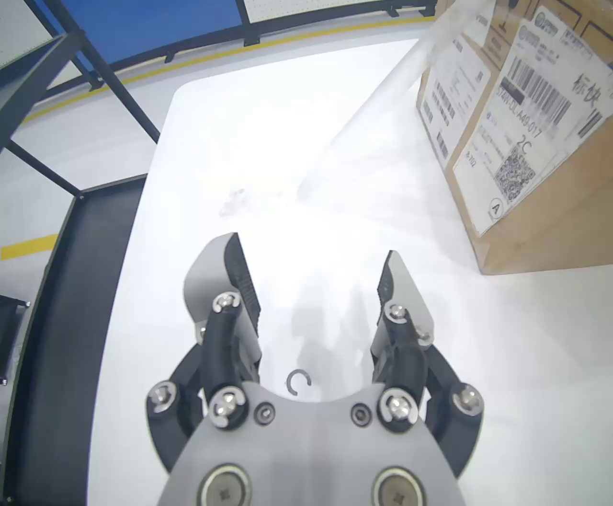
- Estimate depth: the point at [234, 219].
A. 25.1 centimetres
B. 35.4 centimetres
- A.
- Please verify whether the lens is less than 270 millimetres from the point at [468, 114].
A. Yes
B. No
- A.
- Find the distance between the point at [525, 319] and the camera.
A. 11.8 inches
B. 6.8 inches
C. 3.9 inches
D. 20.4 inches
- B.
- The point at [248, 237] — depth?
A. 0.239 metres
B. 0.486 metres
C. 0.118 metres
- A.
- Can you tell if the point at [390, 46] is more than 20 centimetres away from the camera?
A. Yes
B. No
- A.
